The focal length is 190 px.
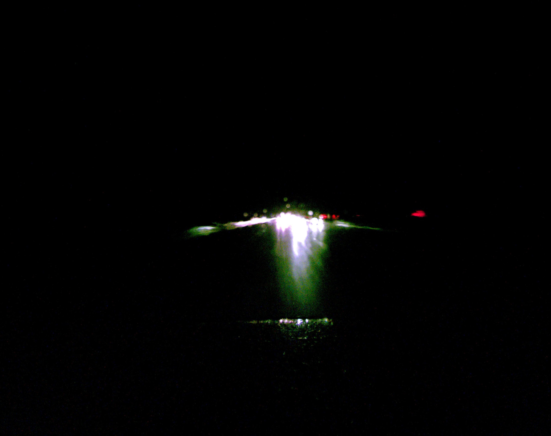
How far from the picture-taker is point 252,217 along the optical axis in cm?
4639

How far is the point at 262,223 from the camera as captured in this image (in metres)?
51.7

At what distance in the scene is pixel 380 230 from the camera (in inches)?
798

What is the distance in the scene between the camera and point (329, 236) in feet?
51.6

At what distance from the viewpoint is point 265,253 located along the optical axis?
30.5 ft

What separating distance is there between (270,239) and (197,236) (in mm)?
5146

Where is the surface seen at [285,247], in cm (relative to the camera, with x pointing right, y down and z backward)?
(50, 151, -1071)

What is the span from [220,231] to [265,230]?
7.58 metres

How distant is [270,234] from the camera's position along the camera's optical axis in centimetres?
1895

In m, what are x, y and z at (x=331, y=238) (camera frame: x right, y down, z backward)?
(3.93, 1.35, -13.88)

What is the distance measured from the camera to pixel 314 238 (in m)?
14.6

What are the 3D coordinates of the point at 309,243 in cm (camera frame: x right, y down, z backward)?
(202, 147, -1198)

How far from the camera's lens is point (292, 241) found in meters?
13.3

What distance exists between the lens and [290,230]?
2282 centimetres

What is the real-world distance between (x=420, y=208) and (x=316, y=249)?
57120 millimetres

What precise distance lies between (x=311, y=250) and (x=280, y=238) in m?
6.00
